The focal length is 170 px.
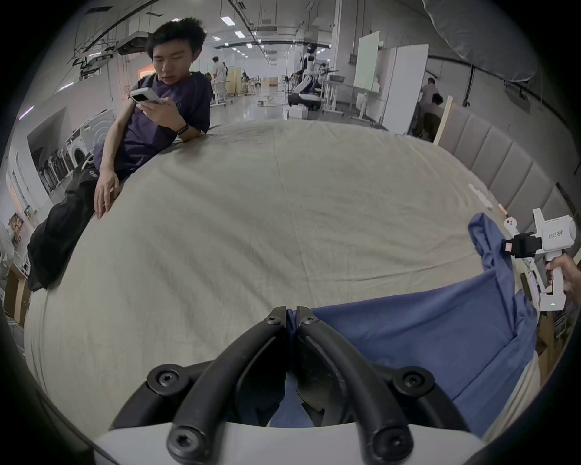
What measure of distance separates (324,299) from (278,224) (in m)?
0.14

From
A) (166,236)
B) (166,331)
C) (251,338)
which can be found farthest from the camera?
(166,236)

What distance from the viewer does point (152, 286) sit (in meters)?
0.19

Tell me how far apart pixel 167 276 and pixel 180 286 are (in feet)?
0.09

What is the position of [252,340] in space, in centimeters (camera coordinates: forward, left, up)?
(7.0, 1.8, -5.1)

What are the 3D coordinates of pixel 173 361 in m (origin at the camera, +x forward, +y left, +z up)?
(0.135, 0.139, -0.152)

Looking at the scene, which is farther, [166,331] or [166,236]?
[166,236]

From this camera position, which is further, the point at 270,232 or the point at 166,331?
the point at 270,232

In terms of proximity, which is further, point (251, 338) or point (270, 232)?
point (270, 232)

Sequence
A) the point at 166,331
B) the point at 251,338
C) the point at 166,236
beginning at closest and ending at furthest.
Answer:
the point at 251,338 → the point at 166,331 → the point at 166,236

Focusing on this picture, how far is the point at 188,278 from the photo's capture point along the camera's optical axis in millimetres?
204

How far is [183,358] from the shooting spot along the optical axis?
13.9 cm

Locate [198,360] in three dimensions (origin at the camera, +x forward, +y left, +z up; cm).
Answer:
(14.2, 10.4, -14.4)

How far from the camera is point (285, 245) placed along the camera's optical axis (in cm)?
25.4

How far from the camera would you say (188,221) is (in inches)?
10.59

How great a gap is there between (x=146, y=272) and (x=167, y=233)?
0.08m

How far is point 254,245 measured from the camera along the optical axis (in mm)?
249

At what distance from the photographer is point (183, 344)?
0.493 feet

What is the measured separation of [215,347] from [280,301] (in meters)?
0.10

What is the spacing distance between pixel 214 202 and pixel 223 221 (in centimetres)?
6.1

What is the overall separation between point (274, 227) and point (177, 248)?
0.16 metres

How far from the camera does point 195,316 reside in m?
0.17

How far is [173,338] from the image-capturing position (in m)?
0.15
